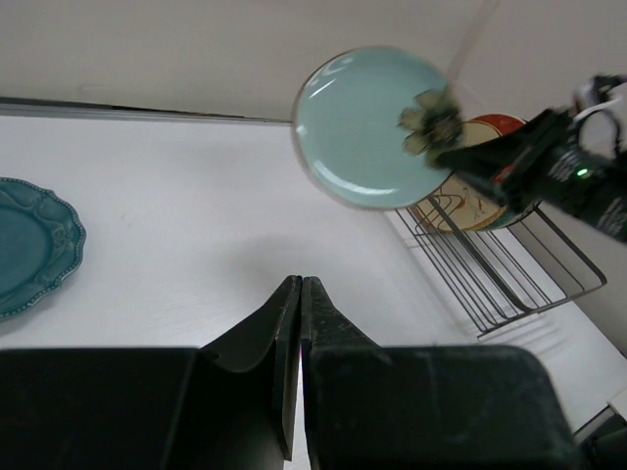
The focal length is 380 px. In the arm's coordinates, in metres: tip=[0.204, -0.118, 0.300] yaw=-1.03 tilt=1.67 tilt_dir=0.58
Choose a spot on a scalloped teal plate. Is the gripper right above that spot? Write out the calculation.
Scalloped teal plate: at (42, 230)
Where the gripper would land: below the picture
Error right in the picture: about -0.231 m
Error up in the picture: about 0.221 m
Picture right, in the arm's axes = (cos(yaw), sin(yaw)) = (cos(-1.03), sin(-1.03)) = (0.515, -0.857)
Picture up, in the arm's axes = (-sin(yaw), cos(yaw)) = (0.857, 0.515)
Move = error right * picture right + error up * picture up = -0.231 * (0.515, -0.857) + 0.221 * (0.857, 0.515) = (0.070, 0.312) m
New position = tip + move = (0.204, -0.118) + (0.070, 0.312) = (0.274, 0.194) m
Length of the move = sqrt(0.070^2 + 0.312^2) = 0.320 m
Lined up (within 0.02 m)? 0.320 >= 0.02, so no
